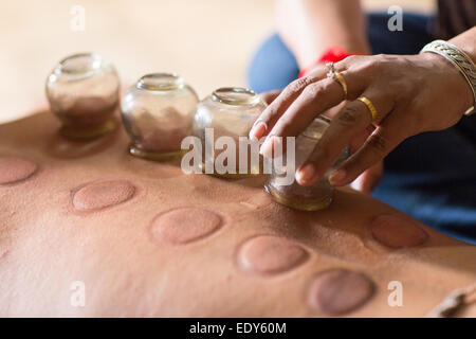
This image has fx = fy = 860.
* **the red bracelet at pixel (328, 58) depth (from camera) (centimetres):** 64
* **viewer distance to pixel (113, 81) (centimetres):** 64
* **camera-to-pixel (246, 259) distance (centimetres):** 50
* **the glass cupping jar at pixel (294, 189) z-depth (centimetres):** 54
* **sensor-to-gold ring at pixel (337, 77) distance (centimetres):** 53
